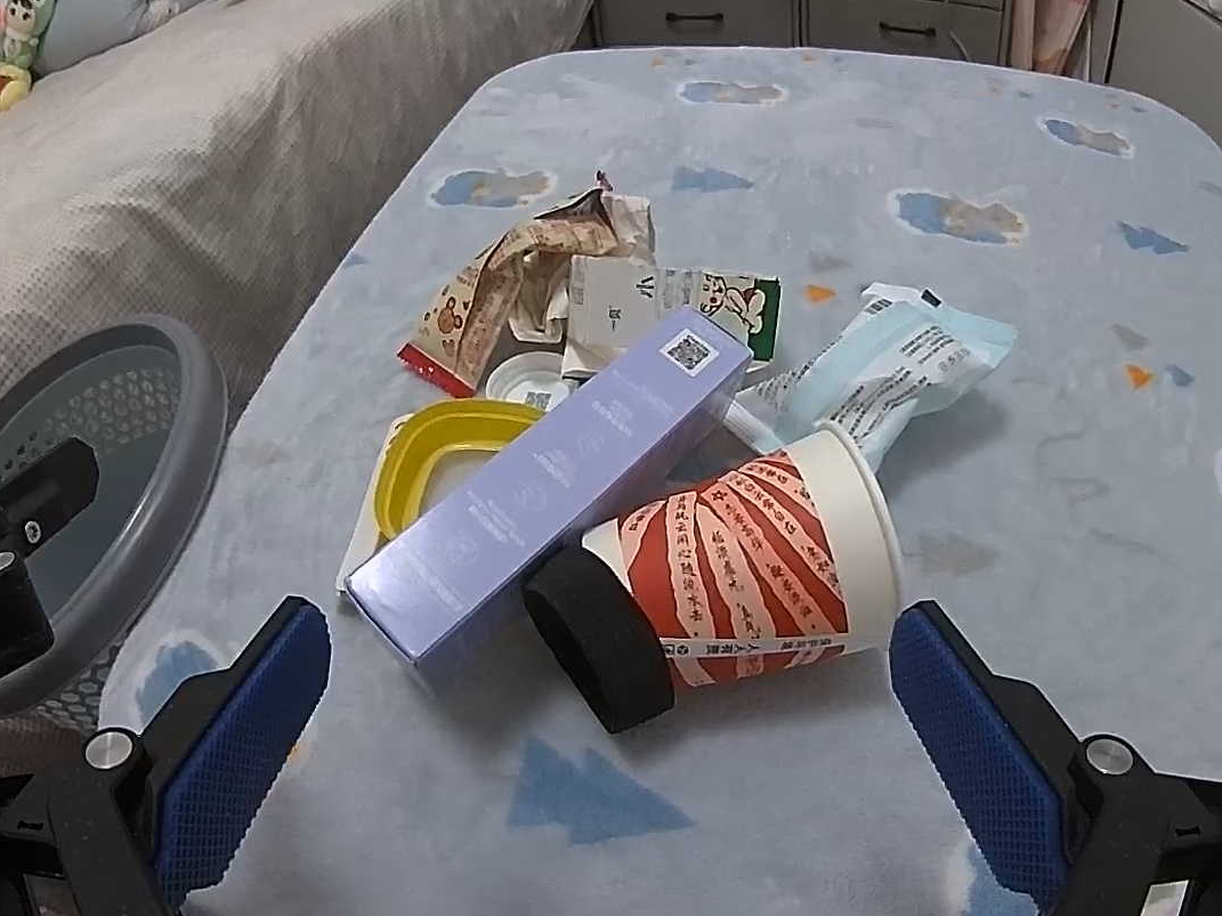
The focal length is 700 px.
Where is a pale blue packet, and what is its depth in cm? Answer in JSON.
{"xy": [911, 353], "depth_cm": 24.1}
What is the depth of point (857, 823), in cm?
17.3
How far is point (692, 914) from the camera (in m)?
0.161
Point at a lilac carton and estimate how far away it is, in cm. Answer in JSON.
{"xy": [442, 584], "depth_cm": 17.9}
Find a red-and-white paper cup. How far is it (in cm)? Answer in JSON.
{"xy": [771, 564], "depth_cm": 17.3}
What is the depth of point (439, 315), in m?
0.314
